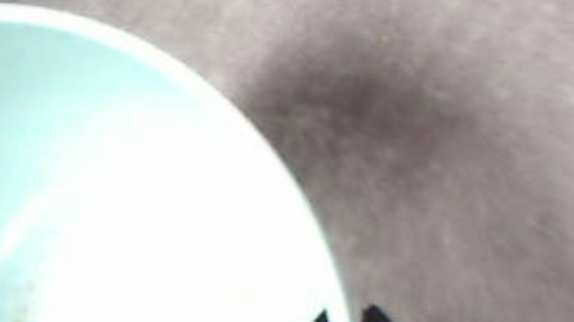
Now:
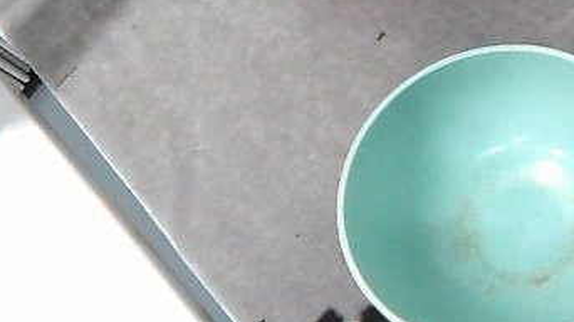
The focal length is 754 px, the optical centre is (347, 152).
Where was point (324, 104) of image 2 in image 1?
out of view
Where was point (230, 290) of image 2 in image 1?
out of view
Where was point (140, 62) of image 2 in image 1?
out of view
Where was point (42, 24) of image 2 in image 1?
out of view
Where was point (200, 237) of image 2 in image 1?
out of view
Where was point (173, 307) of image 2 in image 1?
out of view
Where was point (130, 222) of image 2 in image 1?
out of view
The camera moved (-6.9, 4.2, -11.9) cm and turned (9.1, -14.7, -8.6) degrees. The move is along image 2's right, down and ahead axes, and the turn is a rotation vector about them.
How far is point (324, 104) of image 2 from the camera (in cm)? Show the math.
Match in image 1: out of view, so can't triangulate
Depth ~ 38.9 cm
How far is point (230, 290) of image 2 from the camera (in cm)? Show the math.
Match in image 1: out of view, so can't triangulate
Depth ~ 36.5 cm
